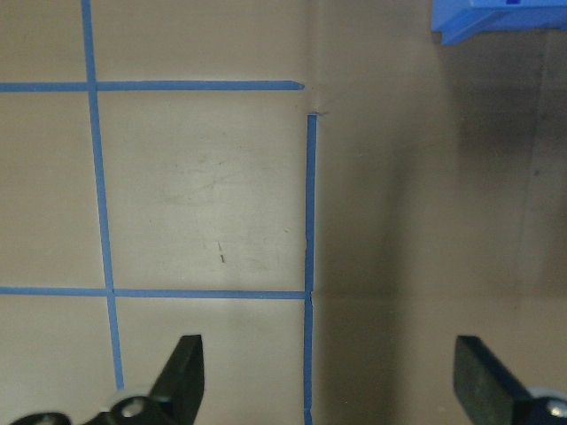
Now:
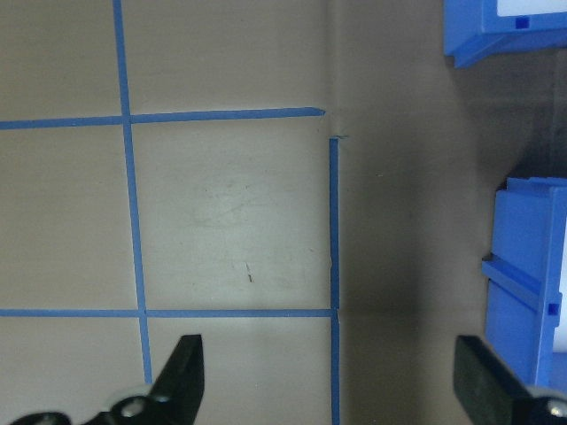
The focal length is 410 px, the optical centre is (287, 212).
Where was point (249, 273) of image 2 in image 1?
[221, 253]
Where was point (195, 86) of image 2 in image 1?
[166, 53]
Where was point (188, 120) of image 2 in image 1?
[158, 90]
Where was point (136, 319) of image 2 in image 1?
[104, 298]
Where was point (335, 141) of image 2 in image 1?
[313, 117]
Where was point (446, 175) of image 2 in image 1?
[427, 158]
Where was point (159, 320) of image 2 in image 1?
[127, 299]
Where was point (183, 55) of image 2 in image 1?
[154, 18]
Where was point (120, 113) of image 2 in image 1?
[84, 79]
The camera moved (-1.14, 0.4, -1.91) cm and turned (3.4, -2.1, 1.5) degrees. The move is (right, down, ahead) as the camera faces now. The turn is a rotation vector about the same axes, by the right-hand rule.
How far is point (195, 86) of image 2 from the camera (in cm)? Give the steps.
Same point in image 1: (166, 53)
Lens distortion: small
Corrected for the turn = (166, 53) rotated by (-3.4, 2.1, -1.5) degrees = (181, 85)
Disparity in x = 181 - 195 = -14 px
Pixels from centre = 181 - 287 = -106 px
Depth = (focal length * move right - pixels from centre * move ahead) / disparity = (410 * (-1.14) - (-106) * (-1.91)) / (-14) = (-467.4 - 202.46) / (-14) = -669.86 / (-14) = 47.8 cm
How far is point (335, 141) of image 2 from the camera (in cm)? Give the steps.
Same point in image 1: (313, 117)
Lens distortion: small
Corrected for the turn = (313, 117) rotated by (-3.4, 2.1, -1.5) degrees = (326, 141)
Disparity in x = 326 - 335 = -9 px, too small to triangulate
Depth ≈ 46.7 cm
